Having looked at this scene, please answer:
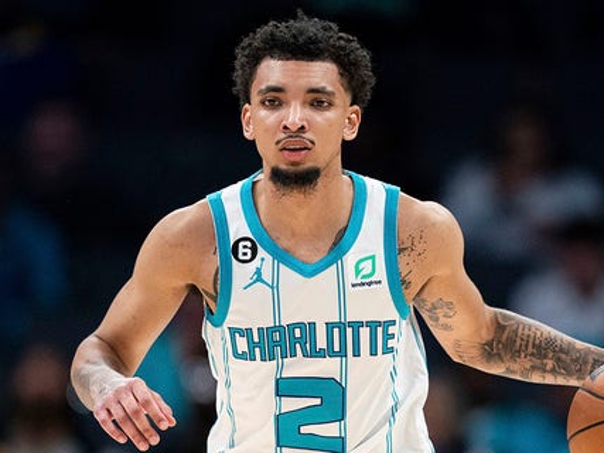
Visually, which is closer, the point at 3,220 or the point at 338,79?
the point at 338,79

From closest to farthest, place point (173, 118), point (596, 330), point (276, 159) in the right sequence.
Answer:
point (276, 159) < point (596, 330) < point (173, 118)

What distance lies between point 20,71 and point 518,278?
3611mm

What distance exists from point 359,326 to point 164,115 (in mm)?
11099

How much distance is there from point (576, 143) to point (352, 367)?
424 inches

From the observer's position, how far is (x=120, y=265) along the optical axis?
63.9 feet

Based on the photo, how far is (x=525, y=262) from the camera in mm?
18807

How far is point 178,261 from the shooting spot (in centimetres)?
990

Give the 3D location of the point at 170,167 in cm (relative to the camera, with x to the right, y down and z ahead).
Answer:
(-87, -39, 2033)

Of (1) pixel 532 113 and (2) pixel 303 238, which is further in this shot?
(1) pixel 532 113

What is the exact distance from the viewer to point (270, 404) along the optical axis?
32.2 feet

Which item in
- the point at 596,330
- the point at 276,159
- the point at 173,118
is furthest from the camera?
the point at 173,118

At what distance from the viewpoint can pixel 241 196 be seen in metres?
10.2

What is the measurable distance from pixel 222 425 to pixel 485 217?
9.20 metres

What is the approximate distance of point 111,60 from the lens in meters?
20.9

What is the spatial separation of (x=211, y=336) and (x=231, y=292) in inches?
11.0

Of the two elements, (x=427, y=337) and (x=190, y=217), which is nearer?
(x=190, y=217)

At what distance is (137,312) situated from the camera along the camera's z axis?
32.9 feet

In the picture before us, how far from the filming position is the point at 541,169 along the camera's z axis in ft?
62.2

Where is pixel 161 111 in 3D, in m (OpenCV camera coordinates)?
(-0.96, -0.79, 20.90)

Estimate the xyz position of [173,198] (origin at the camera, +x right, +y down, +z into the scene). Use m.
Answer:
(-0.85, -0.18, 20.08)

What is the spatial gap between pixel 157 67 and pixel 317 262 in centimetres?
1130

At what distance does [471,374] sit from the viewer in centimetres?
1703
